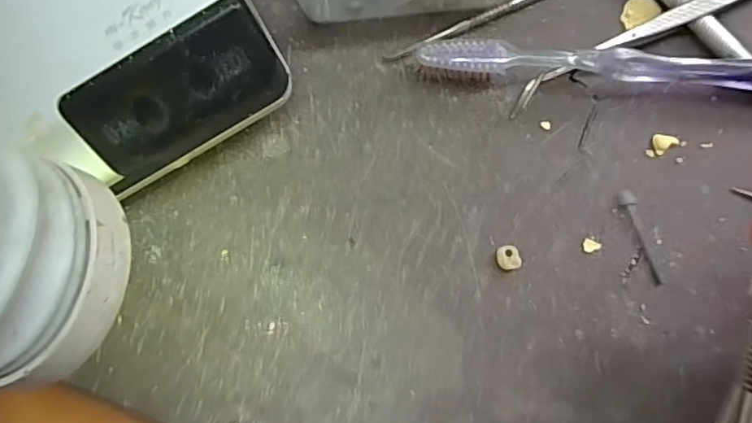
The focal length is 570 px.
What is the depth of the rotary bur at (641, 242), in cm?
23.9
